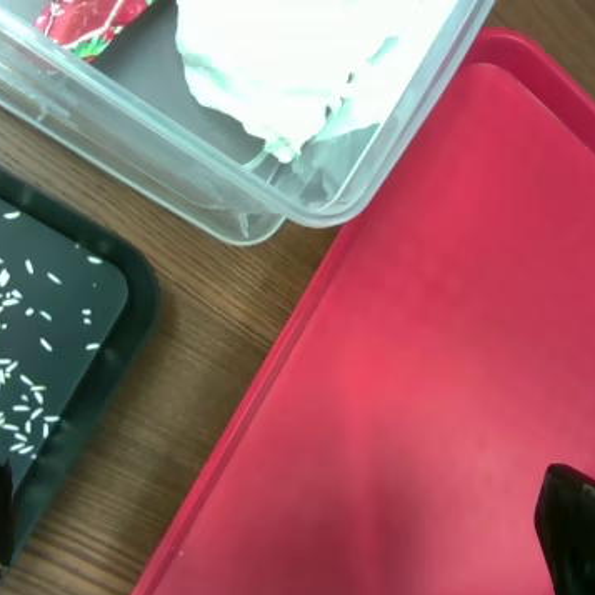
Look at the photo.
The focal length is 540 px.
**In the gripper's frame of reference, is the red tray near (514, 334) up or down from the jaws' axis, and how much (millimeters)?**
It's 89 mm down in the gripper's frame.

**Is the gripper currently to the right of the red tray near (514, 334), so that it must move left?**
No

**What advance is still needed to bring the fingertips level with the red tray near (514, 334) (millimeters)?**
215 mm ahead.

